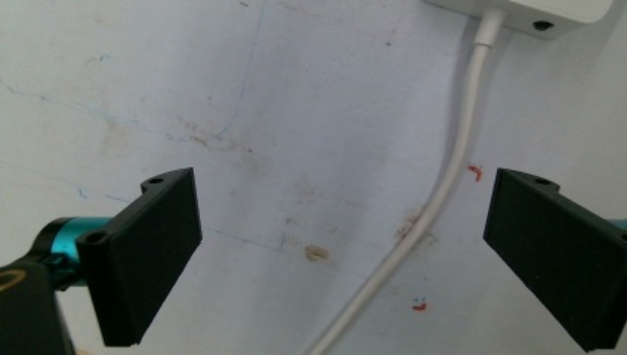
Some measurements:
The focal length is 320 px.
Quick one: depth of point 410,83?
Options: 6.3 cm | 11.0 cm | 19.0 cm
19.0 cm
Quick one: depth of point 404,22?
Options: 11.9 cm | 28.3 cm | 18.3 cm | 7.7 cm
18.3 cm
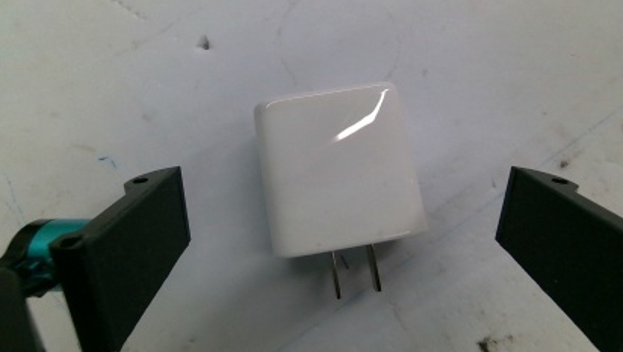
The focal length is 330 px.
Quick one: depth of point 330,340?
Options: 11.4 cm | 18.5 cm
11.4 cm
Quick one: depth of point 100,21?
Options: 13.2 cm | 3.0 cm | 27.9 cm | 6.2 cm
13.2 cm
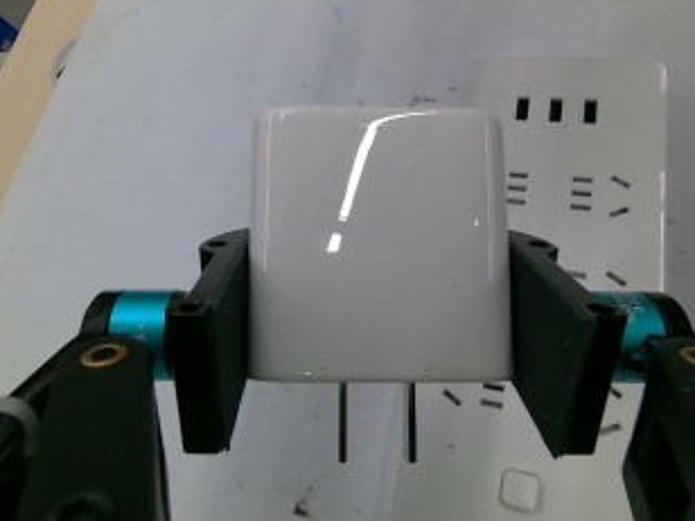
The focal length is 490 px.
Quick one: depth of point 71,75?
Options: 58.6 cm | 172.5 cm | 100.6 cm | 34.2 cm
34.2 cm
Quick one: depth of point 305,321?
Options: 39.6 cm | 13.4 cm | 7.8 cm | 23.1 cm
7.8 cm
